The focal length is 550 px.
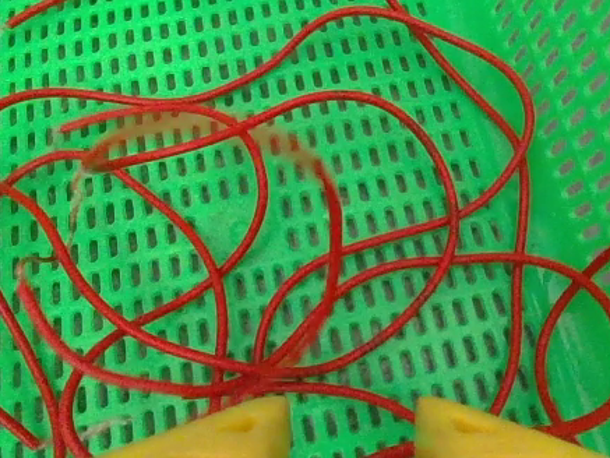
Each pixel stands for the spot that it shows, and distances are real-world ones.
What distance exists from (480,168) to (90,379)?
142 mm

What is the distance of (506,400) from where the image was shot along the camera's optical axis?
0.510 ft

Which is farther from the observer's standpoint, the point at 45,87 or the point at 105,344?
the point at 45,87

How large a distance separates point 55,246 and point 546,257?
0.514ft

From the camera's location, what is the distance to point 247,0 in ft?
0.698

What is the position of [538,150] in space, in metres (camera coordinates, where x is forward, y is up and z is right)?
(0.172, 0.026, 0.076)

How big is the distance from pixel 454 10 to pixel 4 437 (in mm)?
206

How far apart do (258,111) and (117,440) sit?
0.379 feet

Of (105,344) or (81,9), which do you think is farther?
(81,9)

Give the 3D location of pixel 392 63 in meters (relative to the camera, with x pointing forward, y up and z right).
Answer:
(0.198, 0.061, 0.033)

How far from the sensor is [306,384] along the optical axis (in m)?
0.161

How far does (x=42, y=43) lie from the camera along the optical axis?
0.709 feet

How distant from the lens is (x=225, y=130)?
185 millimetres

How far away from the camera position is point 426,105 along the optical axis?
19.2 centimetres

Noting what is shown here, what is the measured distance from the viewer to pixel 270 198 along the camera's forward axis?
0.610 feet

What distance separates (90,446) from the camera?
166 millimetres

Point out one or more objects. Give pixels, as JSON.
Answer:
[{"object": "red cables", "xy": [261, 189]}]

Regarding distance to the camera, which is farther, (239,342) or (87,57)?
(87,57)
